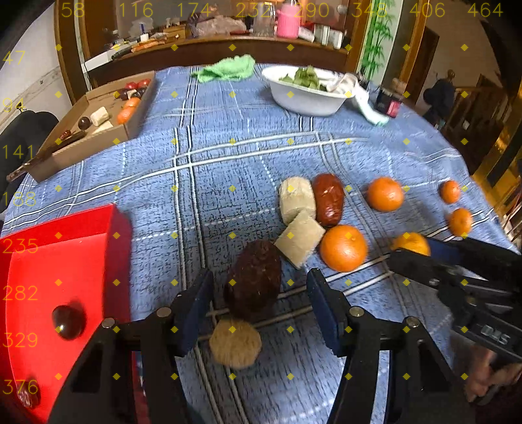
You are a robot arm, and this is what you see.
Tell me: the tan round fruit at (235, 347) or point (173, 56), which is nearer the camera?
The tan round fruit at (235, 347)
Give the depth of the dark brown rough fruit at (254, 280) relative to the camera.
~4.2 inches
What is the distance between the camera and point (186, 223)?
~6.1 inches
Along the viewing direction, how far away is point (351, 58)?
~21.3 inches
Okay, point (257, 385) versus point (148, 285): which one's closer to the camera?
Point (257, 385)
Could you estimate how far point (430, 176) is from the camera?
~8.1 inches
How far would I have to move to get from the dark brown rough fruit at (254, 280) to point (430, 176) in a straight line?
~10.9 inches
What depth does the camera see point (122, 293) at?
~4.1 inches
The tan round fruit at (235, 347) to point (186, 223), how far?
~4.0 inches
